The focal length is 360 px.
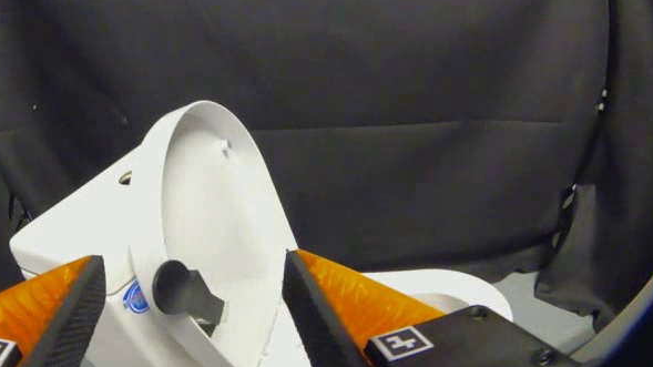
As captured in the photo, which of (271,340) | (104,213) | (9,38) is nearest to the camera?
(104,213)

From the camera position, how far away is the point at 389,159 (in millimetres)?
869

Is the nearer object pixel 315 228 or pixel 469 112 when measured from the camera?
pixel 469 112

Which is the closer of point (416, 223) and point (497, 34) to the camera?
point (497, 34)

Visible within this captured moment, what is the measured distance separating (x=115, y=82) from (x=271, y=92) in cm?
36.9

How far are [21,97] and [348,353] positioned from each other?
1025 mm

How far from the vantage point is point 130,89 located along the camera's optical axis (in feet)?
2.35

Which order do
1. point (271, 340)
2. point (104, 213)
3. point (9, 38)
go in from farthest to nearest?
point (9, 38) → point (271, 340) → point (104, 213)

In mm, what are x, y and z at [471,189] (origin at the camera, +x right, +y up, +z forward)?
(403, -35, 943)

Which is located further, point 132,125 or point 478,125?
point 478,125

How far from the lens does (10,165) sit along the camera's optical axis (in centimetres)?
73.8

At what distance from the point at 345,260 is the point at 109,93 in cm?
81.1

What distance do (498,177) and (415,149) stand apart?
0.969ft

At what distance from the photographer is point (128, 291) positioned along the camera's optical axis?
260mm

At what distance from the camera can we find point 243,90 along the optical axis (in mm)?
748

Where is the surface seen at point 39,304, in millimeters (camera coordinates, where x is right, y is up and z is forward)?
(-89, -54, 89)

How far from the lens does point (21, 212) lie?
0.87 m

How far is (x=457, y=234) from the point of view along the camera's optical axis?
101.9cm

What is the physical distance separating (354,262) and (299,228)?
215 mm

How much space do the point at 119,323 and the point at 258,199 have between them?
299 millimetres

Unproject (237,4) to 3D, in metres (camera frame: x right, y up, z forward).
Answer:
(-0.162, 0.419, 0.648)

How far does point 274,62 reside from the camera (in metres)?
0.72

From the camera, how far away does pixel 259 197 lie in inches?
20.71
